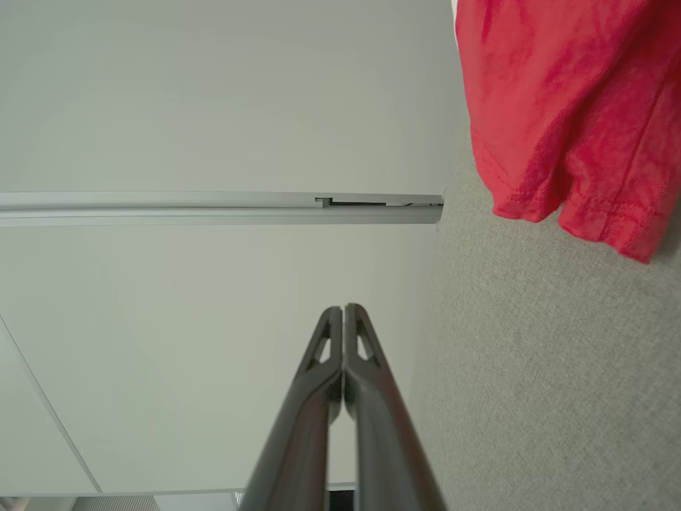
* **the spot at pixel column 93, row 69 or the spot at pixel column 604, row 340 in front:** the spot at pixel column 604, row 340
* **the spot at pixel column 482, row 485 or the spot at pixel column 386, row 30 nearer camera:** the spot at pixel column 482, row 485
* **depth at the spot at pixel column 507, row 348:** 249 mm
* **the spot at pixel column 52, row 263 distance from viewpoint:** 634 mm
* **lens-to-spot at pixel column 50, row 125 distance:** 556 mm
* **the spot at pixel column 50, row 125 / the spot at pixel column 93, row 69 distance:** 117 mm
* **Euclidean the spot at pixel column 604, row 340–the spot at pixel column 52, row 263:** 806 mm
